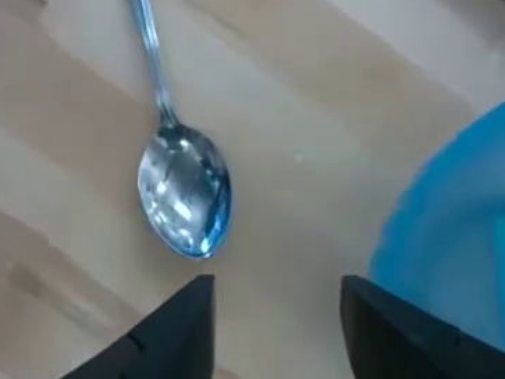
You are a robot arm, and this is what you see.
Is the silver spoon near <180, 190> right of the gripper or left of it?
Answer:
left
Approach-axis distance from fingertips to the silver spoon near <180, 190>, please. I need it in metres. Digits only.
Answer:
0.098
